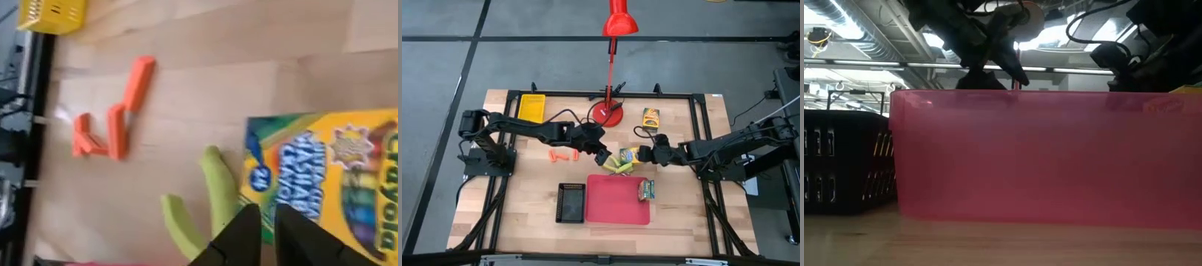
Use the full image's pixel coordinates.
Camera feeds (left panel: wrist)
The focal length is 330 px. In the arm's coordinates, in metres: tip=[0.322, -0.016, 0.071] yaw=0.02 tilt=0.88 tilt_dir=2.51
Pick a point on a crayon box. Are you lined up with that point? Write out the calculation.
Crayon box: at (346, 189)
Spot straight below the gripper: (351, 214)
Offset right in the picture ≈ -0.002 m
Offset up in the picture ≈ 0.012 m
Picture right, in the arm's axes = (cos(yaw), sin(yaw)) = (cos(0.02), sin(0.02)) = (1.000, 0.020)
Picture up, in the arm's axes = (-sin(yaw), cos(yaw)) = (-0.020, 1.000)
Move = offset right * picture right + offset up * picture up = -0.002 * (1.000, 0.020) + 0.012 * (-0.020, 1.000) = (-0.002, 0.012) m
Target = tip + move = (0.322, -0.016) + (-0.002, 0.012) = (0.320, -0.004) m
Distance to move = sqrt((-0.002)^2 + 0.012^2) = 0.012 m
Lined up (within 0.02 m)? 0.012 < 0.02, so yes
